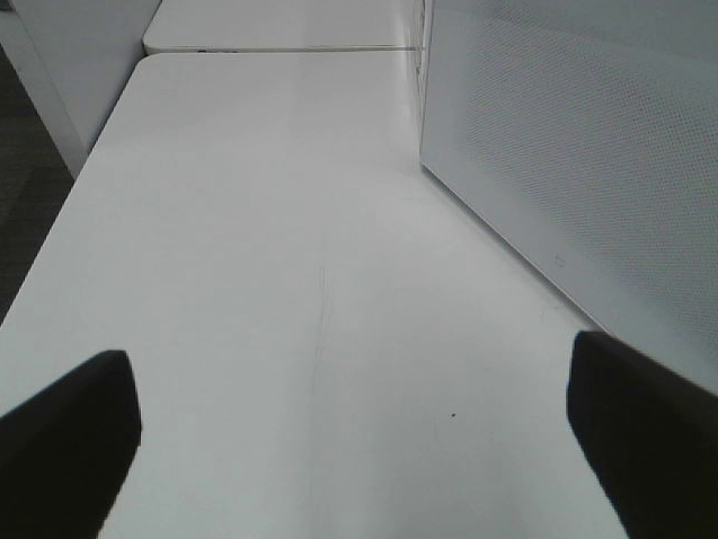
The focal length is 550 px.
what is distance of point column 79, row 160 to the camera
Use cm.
59 centimeters
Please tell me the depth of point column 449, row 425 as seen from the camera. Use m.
0.39 meters
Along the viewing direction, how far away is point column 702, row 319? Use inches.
13 inches
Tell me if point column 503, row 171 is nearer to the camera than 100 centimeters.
yes
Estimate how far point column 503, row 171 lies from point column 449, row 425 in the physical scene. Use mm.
198 millimeters
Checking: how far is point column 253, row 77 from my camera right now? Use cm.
67 centimeters
